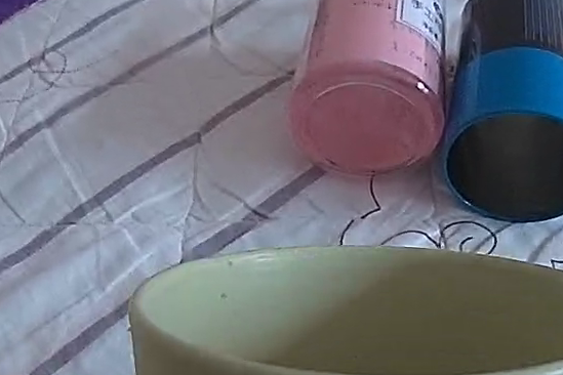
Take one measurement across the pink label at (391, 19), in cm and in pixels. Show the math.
Real size ≈ 5.6 cm
Edges: (319, 8), (443, 27)
Apparent size = √((443 - 319)² + (27 - 8)²) = 125 px
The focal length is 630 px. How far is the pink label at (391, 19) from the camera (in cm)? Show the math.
Depth = focal length · real size / apparent size = 630 · 5.6 / 125 = 28.2 cm
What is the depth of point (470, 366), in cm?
11.9
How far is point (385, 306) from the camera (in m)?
0.123
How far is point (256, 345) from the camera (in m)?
0.114
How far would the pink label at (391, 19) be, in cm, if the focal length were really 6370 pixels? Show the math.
Depth = focal length · real size / apparent size = 6370 · 5.6 / 125 = 285.4 cm
